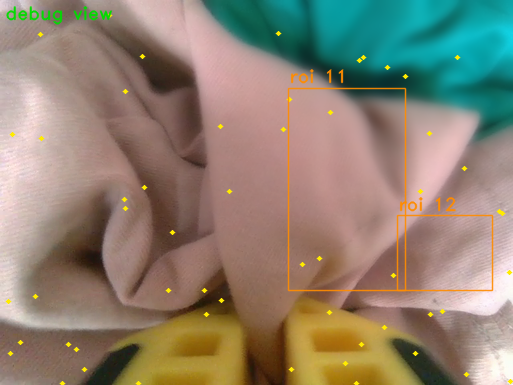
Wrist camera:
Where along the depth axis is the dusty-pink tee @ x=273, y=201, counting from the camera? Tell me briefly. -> 0.07 m or so.
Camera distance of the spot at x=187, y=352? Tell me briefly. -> It's roughly 0.07 m from the lens.
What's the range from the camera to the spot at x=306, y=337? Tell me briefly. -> The depth is 0.07 m.
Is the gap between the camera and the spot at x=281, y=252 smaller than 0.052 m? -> no
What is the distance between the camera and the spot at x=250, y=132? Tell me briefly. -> Roughly 0.07 m.
